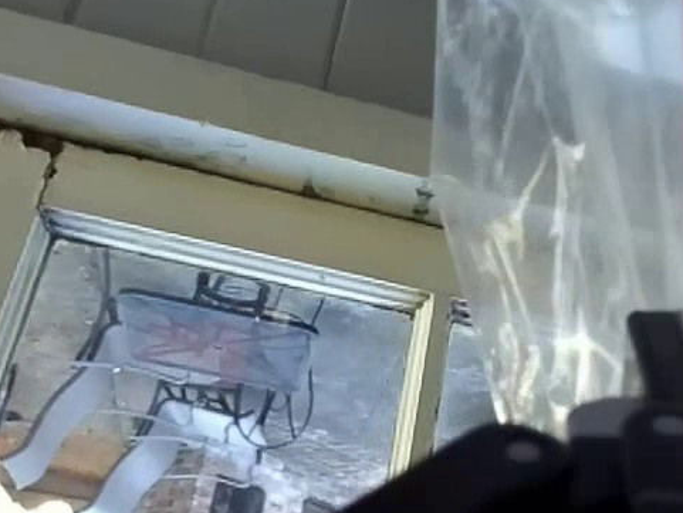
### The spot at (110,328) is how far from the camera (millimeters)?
Roughly 658 millimetres.

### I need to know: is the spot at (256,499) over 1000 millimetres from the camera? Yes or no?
No.

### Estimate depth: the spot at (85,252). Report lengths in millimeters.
Depth: 665 millimetres.

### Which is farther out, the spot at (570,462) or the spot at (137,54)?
I think the spot at (137,54).

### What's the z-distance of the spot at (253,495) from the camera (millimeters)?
It's 633 millimetres away.

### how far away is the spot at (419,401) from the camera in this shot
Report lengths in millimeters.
631 millimetres or so.

